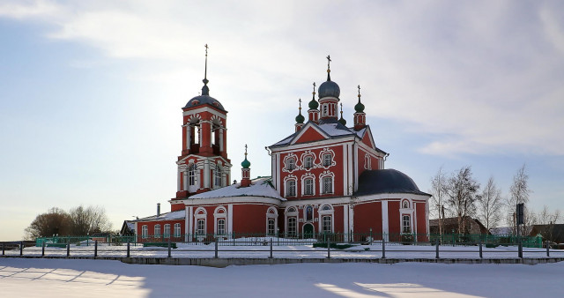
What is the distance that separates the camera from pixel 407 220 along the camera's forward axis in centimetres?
3528

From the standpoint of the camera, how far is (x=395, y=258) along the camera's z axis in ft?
56.7

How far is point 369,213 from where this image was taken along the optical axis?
3641cm

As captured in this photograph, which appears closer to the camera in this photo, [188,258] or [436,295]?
[436,295]

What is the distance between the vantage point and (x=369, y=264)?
16.7m

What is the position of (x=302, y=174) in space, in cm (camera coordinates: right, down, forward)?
(170, 206, 4069)

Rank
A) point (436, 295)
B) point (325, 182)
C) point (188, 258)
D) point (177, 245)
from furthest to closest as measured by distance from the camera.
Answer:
1. point (325, 182)
2. point (177, 245)
3. point (188, 258)
4. point (436, 295)

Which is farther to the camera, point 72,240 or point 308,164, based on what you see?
point 308,164

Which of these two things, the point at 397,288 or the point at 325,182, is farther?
the point at 325,182

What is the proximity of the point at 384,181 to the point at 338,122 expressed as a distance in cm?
857

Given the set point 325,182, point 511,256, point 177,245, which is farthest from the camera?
point 325,182

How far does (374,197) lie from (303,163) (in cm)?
717

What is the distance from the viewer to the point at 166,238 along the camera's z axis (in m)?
40.9

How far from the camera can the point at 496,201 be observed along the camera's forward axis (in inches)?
1844

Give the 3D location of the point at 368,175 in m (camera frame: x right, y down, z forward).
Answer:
(6.83, 2.04, 39.09)

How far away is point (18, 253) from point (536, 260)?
77.9ft

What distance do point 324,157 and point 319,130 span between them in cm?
227

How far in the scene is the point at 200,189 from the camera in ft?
159

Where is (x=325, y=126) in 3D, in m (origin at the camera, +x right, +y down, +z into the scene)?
(3.75, -1.93, 42.69)

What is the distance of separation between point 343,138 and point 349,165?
2.13 meters

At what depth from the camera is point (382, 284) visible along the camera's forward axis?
12.8m

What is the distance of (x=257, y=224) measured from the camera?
1510 inches

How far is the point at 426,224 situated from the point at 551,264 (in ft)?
57.5
